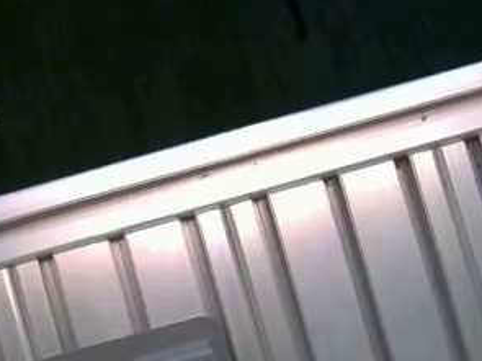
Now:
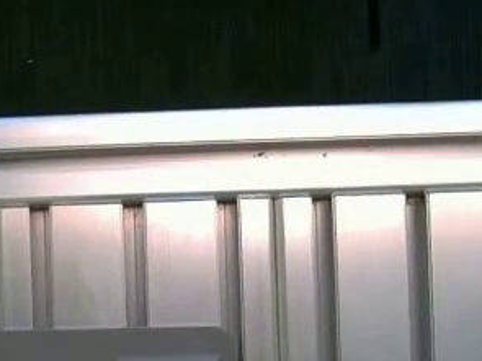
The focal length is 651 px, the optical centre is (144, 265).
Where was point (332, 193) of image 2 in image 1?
[267, 192]
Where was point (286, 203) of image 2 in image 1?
[234, 208]
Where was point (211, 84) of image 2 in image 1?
[163, 106]
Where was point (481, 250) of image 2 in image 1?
[391, 209]
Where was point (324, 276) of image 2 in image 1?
[276, 257]
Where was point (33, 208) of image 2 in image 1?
[40, 259]
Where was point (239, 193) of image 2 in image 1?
[195, 210]
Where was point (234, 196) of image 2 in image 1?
[192, 213]
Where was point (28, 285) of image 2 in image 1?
[50, 319]
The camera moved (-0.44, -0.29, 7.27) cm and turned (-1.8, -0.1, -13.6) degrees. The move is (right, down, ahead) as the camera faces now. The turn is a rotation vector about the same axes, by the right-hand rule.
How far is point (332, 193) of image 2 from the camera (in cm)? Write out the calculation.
Match in image 1: (267, 192)
Lens distortion: small
Corrected for the turn = (267, 192) rotated by (1.8, 0.1, 13.6) degrees = (285, 203)
Parallax in x = 285 − 332 = -47 px
Pixels from centre = 285 − 144 = 141 px
Depth = (focal length × move right − pixels from centre × move ahead) ÷ parallax = (651 × (-0.44) − 141 × 7.27) ÷ (-47) = (-286.44 − 1025.07) ÷ (-47) = -1311.51 ÷ (-47) = 27.9 cm
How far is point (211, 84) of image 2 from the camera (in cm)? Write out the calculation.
Match in image 1: (163, 106)
Lens distortion: small
Corrected for the turn = (163, 106) rotated by (1.8, 0.1, 13.6) degrees = (204, 93)
Parallax in y = 93 − 84 = 9 px, too small to triangulate
Depth ≈ 108.3 cm
